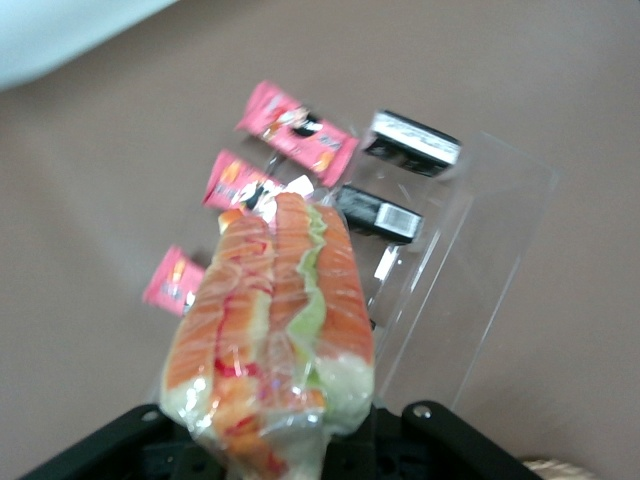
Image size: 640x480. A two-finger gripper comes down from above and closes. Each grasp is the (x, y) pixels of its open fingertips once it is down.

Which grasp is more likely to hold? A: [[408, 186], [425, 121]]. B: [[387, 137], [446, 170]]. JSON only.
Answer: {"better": "A", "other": "finger_hits_object"}

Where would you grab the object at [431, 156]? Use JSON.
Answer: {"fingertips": [[364, 122], [446, 175]]}

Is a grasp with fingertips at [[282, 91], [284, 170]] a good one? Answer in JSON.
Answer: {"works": true}

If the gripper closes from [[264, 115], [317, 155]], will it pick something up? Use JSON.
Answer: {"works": false, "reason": "too_narrow"}

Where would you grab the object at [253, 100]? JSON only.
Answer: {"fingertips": [[279, 167], [313, 111]]}

